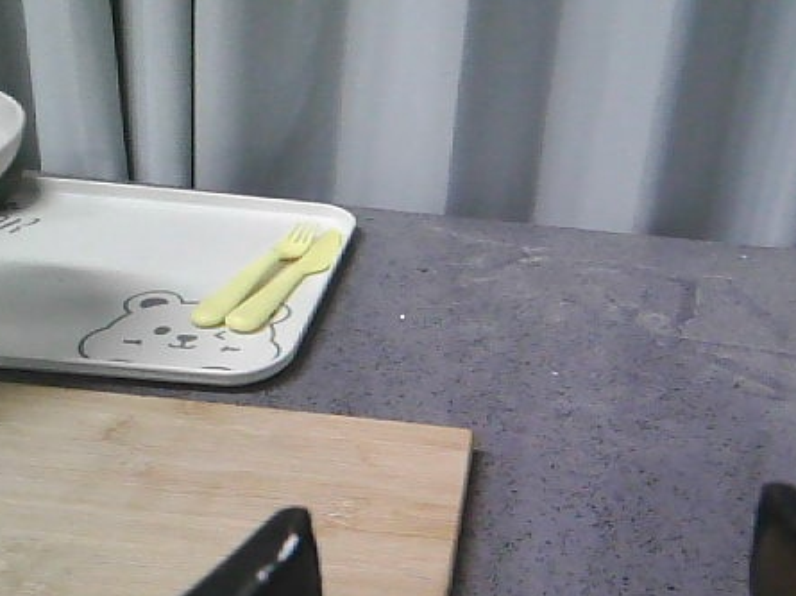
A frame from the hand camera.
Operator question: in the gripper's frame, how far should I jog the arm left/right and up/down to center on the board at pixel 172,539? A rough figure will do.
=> Left by 15cm; down by 15cm.
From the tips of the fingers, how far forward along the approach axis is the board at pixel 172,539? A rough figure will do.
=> 22cm.
